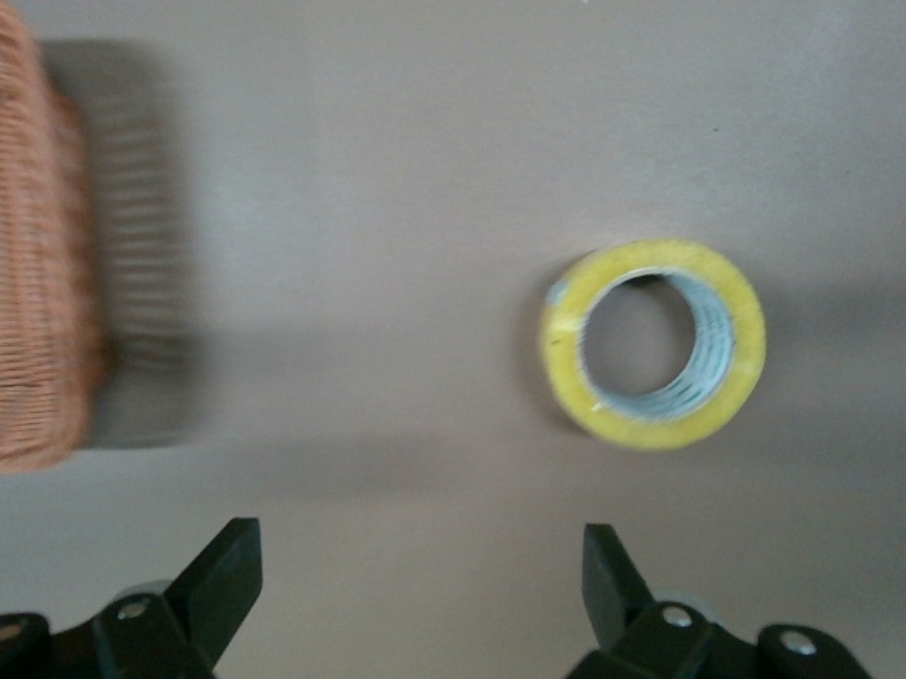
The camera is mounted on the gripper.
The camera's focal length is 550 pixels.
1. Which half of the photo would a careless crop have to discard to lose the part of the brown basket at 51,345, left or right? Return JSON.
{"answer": "left"}
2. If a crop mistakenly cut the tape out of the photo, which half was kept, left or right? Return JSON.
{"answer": "left"}
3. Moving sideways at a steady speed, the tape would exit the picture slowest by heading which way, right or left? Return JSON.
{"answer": "left"}
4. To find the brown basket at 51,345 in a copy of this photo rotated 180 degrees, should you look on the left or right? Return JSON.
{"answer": "right"}
